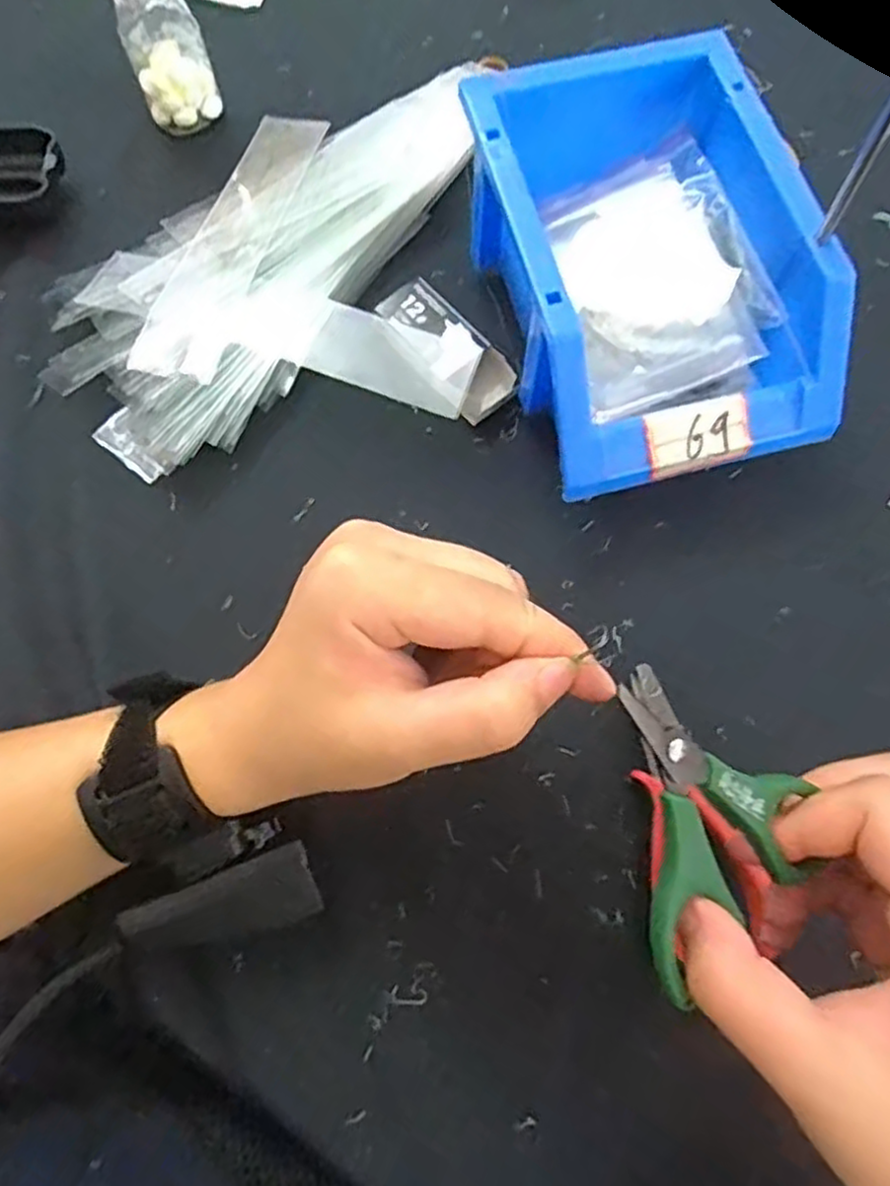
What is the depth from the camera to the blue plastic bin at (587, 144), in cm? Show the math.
Edges: (610, 51), (713, 466)
Actual span across the view ≈ 19.4 cm
Span in the image = √((713 − 610)² + (466 − 51)²) = 428 px
Focal length ≈ 720 px
Depth = focal length × actual span ÷ span in the image = 720 × 19.4 ÷ 428 = 32.6 cm
